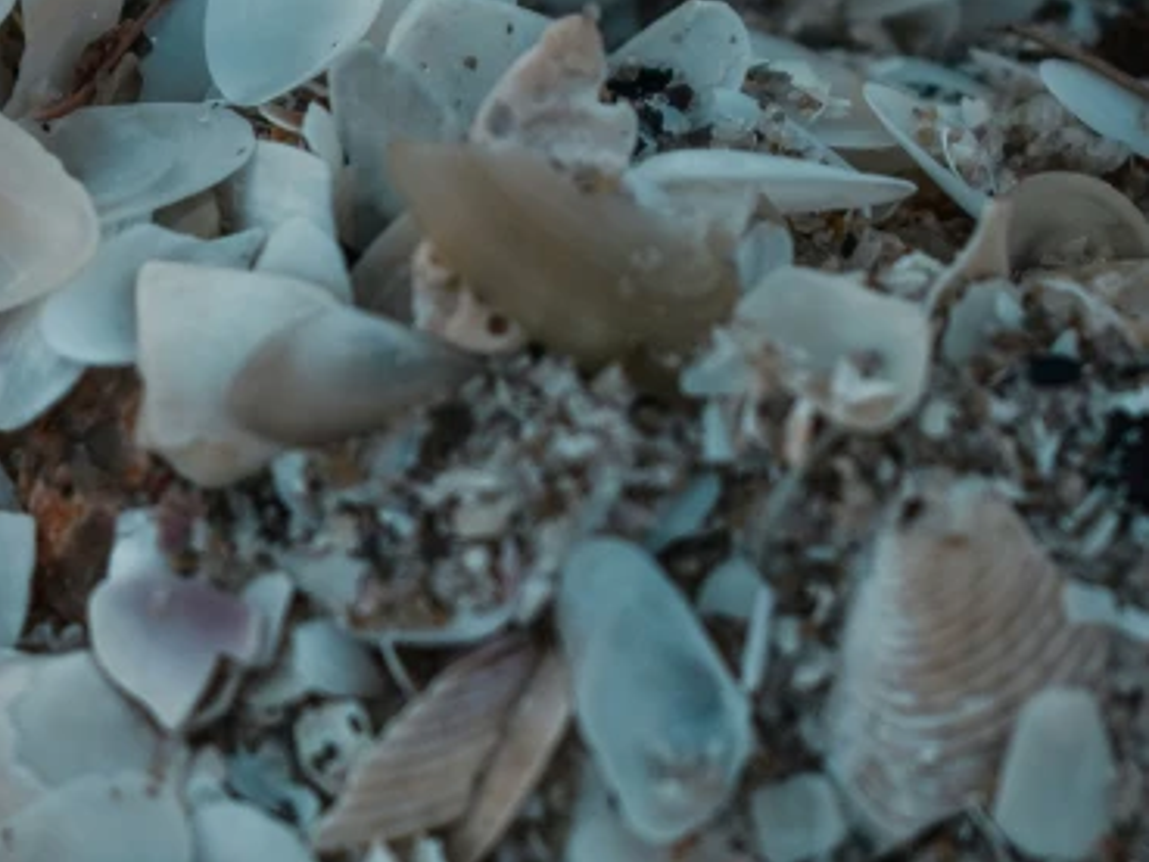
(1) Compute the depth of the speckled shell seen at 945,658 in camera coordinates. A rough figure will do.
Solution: 7 in.
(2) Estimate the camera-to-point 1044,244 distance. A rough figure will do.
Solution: That's 8 in.
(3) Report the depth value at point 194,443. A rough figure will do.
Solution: Its depth is about 7 in.
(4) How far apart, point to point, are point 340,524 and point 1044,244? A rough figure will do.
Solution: Best guess: 2 in.
